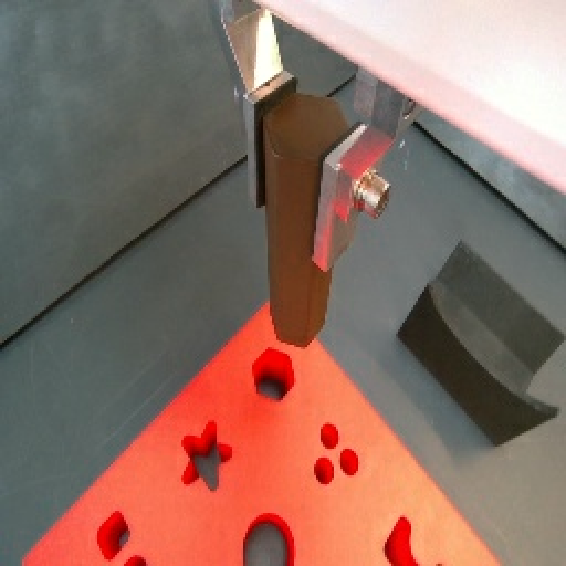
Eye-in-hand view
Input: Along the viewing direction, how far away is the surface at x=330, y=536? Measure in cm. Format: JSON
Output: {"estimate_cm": 23.7}
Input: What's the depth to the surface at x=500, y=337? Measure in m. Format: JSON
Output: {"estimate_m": 0.359}
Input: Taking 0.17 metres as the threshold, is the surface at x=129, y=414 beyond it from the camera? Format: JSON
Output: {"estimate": true}
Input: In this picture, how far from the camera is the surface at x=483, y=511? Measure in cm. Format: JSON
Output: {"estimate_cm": 29.7}
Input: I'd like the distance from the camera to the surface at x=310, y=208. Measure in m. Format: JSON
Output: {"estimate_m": 0.136}
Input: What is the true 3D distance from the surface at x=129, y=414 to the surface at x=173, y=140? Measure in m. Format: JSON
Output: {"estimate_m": 0.225}
